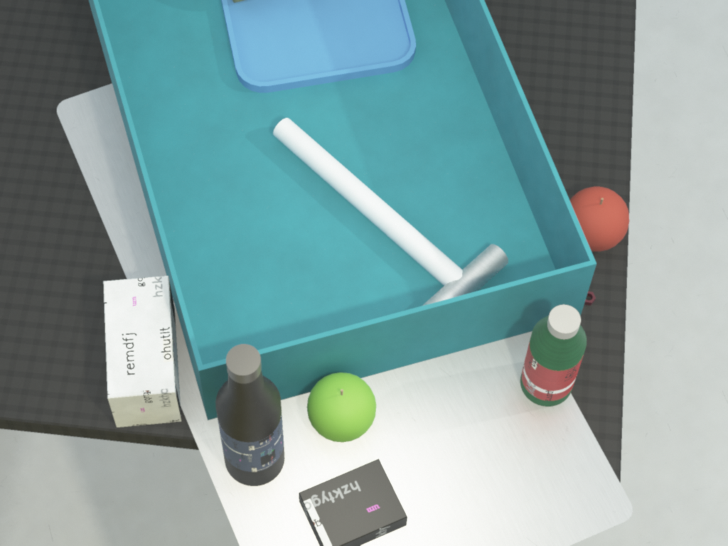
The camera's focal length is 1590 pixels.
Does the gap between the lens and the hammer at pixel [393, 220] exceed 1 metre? Yes.
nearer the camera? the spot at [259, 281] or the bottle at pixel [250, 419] bottle at pixel [250, 419]
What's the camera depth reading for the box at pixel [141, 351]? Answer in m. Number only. 1.55
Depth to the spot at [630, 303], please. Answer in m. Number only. 2.52
